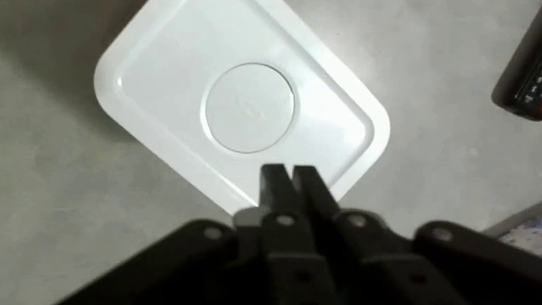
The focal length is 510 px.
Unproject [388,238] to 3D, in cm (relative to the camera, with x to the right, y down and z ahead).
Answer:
(2.7, 2.0, 12.7)

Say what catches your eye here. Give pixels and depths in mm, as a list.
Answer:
- round button (249, 107): 279 mm
- lid (174, 76): 264 mm

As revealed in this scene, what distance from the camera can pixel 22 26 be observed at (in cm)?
37.7

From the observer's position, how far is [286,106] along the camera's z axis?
28.6 cm

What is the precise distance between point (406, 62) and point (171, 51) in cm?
28.9

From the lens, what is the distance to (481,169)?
0.555m

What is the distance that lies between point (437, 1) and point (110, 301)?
17.82 inches

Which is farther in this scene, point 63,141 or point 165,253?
point 63,141

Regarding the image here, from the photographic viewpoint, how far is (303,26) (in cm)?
27.8

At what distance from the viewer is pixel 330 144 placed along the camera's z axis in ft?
1.006

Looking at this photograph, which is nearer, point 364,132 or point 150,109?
point 150,109

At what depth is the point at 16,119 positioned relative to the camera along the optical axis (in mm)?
398

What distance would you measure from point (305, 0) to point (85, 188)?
249 millimetres

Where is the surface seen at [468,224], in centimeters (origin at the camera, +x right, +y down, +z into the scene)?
(20.5, 7.5, 57.3)

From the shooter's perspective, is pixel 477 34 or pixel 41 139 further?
pixel 477 34

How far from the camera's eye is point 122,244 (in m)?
0.462

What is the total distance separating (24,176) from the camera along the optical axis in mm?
414

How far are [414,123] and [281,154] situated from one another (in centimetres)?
25.3
